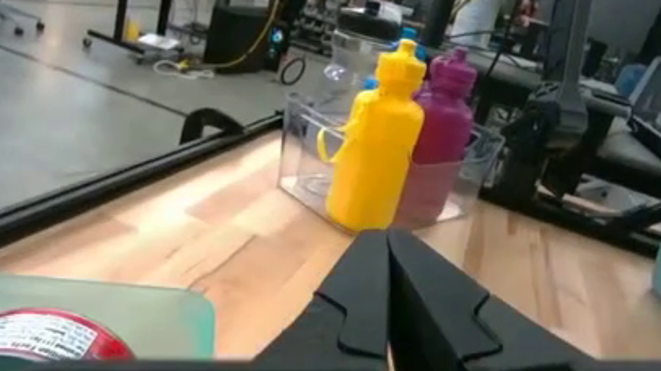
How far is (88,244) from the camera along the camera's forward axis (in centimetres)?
41.1

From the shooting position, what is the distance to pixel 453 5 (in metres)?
1.13

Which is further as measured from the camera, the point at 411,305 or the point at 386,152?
the point at 386,152

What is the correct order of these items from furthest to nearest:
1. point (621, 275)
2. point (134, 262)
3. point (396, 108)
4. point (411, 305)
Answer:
point (621, 275)
point (396, 108)
point (134, 262)
point (411, 305)

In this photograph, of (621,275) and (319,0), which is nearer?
(621,275)

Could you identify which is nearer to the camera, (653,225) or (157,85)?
(653,225)

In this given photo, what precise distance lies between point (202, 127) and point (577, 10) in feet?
1.69

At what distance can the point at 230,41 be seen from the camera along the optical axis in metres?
4.27

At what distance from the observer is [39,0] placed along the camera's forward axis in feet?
15.64

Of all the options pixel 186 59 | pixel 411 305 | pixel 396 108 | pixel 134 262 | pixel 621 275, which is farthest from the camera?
pixel 186 59

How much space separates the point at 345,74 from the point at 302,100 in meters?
0.06

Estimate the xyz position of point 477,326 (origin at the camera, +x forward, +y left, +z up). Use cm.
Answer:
(6.6, -1.8, -1.8)

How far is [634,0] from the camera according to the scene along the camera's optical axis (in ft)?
2.89

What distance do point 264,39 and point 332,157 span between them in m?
4.03

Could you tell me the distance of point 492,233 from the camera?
2.114ft

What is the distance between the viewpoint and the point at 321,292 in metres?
0.08

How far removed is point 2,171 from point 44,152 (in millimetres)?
257

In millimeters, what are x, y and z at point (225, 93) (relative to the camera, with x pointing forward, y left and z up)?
(3876, 774, 681)

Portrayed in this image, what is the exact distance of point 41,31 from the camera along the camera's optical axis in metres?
4.11

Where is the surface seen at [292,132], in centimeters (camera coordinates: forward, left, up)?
(58.1, 4.2, 5.9)

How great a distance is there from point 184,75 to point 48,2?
1957 millimetres

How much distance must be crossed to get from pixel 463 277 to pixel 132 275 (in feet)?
1.16

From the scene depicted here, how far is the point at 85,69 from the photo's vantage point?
3.57 meters
